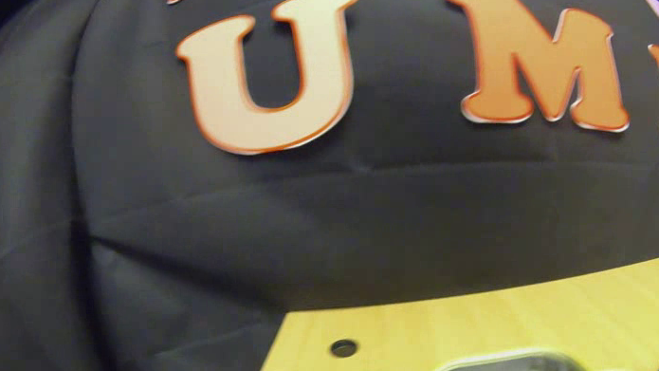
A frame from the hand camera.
Distance from camera to the wooden table at (x=511, y=312): does it exceed 30 in? Answer yes or no. no
How far away does pixel (x=431, y=223) sit from the point where this was shot? In inches, please. Just the number. 20.0
In three-dimensional space, how far apart are pixel (x=369, y=122) and the wooden table at (x=511, y=312)? In inches, please. Just the number. 18.5
Guess how far pixel (x=369, y=122) is from the lens. In inches, please. Just the number. 18.5
